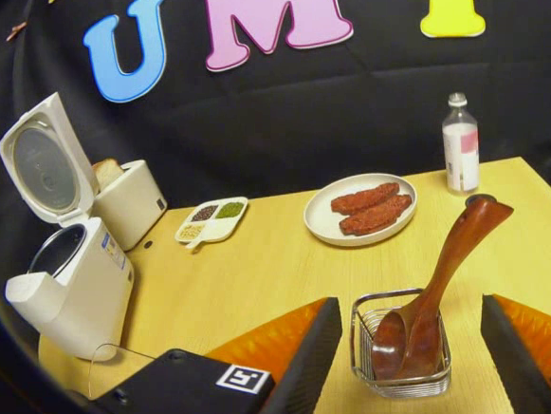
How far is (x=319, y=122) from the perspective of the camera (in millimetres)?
684

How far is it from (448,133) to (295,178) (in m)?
0.43

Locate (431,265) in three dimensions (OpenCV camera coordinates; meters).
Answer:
(0.197, 0.093, 0.359)

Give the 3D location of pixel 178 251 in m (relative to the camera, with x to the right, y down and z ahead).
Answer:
(-0.215, 0.107, 0.620)

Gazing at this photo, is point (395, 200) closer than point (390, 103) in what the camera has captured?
Yes

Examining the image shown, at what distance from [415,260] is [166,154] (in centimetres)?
72.0

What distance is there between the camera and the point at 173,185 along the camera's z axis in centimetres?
88.5

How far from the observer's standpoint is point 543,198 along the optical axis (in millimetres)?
346

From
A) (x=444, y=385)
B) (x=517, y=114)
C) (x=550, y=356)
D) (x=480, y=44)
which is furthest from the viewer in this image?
(x=517, y=114)

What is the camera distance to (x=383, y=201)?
511mm

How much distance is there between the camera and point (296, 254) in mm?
491

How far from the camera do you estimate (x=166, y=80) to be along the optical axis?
2.306ft

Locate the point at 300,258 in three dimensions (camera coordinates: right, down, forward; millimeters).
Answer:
(35, 92, 479)

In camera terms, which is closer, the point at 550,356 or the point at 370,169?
the point at 550,356

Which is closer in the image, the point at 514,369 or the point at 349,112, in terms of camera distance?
the point at 514,369

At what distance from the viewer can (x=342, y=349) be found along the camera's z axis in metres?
0.31

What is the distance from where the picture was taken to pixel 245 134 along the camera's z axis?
2.432 feet

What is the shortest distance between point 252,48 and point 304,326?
2.218ft

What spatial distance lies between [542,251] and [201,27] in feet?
2.79

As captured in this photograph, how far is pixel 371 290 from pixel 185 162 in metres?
0.64

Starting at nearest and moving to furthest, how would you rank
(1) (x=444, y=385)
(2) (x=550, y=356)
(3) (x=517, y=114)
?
(2) (x=550, y=356), (1) (x=444, y=385), (3) (x=517, y=114)

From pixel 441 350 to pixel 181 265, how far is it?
49.4 centimetres

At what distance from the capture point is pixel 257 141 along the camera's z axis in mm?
745
